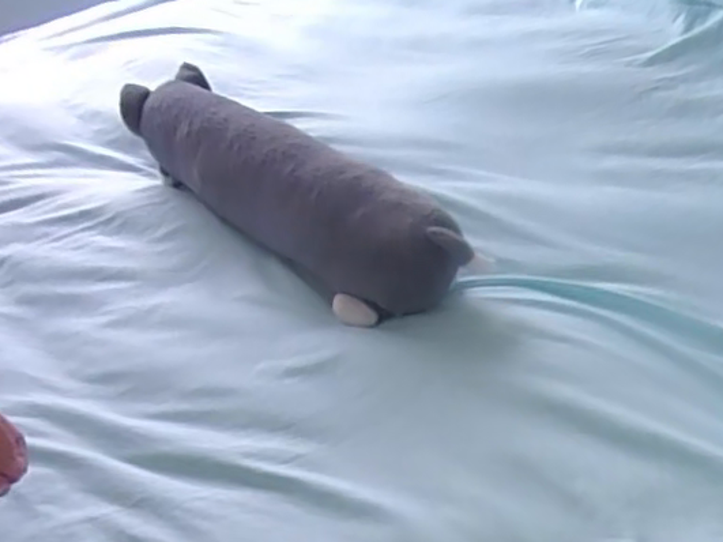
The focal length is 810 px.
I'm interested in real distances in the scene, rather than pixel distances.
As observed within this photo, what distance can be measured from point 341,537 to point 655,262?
0.479m

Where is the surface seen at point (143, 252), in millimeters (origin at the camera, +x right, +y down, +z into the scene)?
(-278, -23, 1028)

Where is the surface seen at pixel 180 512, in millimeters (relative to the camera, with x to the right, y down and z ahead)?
(-159, 212, 710)

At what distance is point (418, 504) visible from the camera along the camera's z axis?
0.706m

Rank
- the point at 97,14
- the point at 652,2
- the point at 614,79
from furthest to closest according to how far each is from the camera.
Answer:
the point at 97,14
the point at 652,2
the point at 614,79

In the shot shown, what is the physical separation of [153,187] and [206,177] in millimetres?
144

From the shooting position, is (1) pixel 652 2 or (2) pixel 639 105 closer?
(2) pixel 639 105

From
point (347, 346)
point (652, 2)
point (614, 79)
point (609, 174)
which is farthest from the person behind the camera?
point (652, 2)

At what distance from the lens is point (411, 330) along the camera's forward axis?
34.38 inches

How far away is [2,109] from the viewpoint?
1335 mm

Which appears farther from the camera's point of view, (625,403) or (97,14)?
(97,14)

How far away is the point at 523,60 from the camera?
1.317m

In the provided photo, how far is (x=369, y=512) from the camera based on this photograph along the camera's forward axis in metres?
0.694

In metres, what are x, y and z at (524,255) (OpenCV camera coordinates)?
(0.190, -0.018, 0.951)

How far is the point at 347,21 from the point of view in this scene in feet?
4.937

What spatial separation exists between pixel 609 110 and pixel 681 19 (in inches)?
12.44

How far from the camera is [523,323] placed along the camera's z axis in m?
0.858

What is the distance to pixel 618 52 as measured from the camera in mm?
1274

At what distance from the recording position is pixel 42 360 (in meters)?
0.909

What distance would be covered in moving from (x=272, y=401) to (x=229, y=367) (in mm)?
71

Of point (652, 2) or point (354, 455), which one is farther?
point (652, 2)

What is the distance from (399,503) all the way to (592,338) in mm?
269

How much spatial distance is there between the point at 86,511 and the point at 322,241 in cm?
37.5
